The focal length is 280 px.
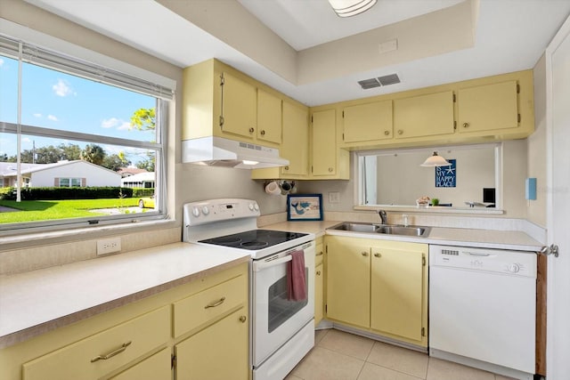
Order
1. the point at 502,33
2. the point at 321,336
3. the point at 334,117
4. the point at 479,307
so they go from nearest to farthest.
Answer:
the point at 502,33, the point at 479,307, the point at 321,336, the point at 334,117

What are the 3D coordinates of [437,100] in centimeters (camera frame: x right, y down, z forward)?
(128, -76, 234)

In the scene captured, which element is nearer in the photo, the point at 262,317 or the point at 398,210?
the point at 262,317

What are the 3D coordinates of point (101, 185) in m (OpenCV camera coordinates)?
(-1.12, -0.03, 1.69)

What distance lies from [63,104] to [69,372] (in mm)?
1318

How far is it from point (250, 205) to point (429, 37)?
1817 mm

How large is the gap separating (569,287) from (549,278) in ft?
1.24

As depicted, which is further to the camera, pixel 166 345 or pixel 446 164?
pixel 446 164

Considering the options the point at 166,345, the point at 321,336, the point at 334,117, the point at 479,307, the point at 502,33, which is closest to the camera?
the point at 166,345

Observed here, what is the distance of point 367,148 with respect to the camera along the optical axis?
9.49 feet

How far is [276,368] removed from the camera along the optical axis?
5.82 feet

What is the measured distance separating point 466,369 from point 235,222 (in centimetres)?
201

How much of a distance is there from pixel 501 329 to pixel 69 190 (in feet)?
9.28

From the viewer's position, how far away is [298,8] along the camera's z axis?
186 centimetres

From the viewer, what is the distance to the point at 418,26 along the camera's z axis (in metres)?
1.91

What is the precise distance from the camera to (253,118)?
2.18 m

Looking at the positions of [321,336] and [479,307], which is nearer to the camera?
[479,307]

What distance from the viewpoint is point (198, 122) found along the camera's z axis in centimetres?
192

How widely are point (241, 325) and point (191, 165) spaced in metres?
1.16

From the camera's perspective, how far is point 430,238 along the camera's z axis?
2072 mm

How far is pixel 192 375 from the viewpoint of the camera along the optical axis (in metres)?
1.28

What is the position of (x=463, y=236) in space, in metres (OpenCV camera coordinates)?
(1.35, 0.35, 2.11)

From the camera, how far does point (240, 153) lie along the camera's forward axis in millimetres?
1926
